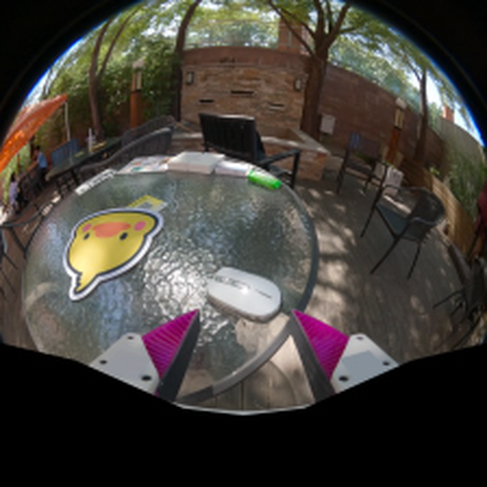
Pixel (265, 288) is 19 millimetres above the table.
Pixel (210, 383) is 0 millimetres above the table.
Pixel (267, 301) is 16 millimetres above the table.
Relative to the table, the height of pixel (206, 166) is 24 millimetres.
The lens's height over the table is 221 millimetres.
